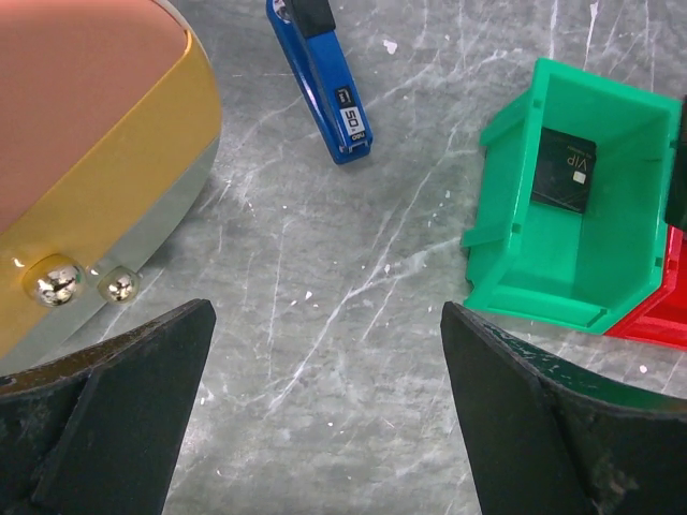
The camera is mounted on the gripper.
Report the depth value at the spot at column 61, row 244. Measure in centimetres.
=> It's about 17.7cm away.
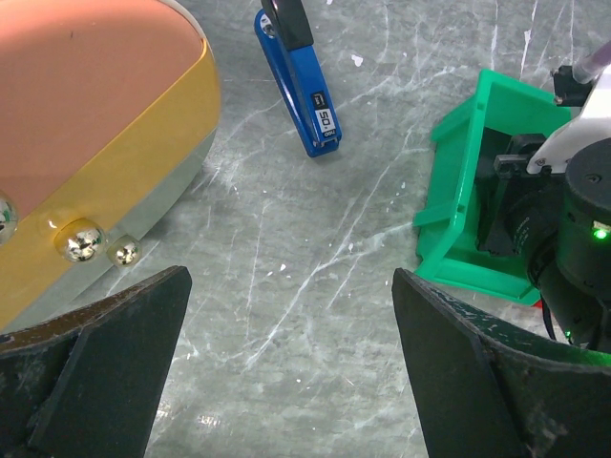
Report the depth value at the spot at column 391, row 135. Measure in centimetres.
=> It's about 37.7cm away.
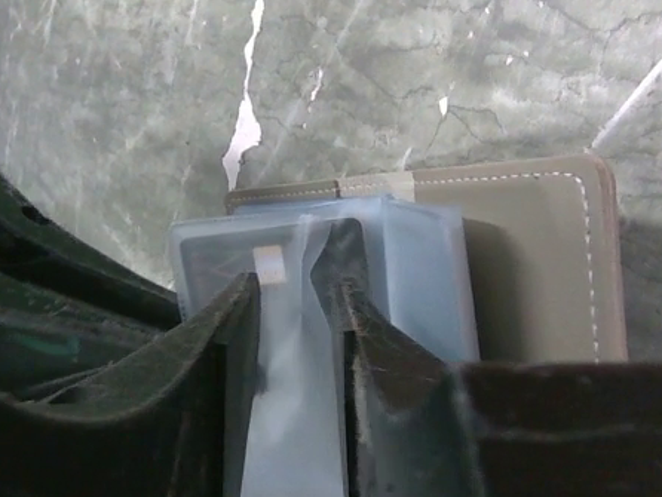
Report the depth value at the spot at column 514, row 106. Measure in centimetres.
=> It's about 13.9cm away.
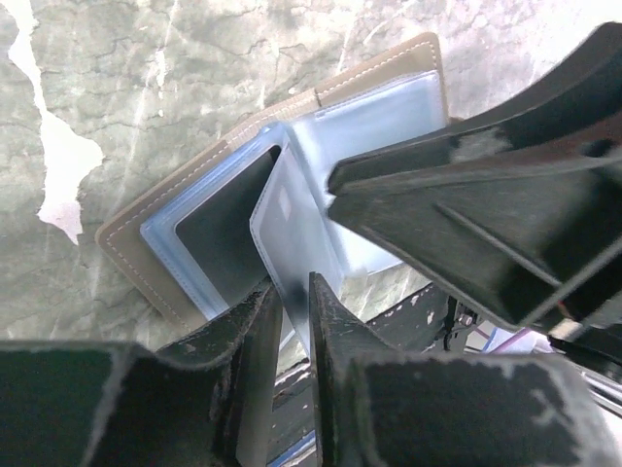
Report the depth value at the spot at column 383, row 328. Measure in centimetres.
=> It's about 27.5cm away.
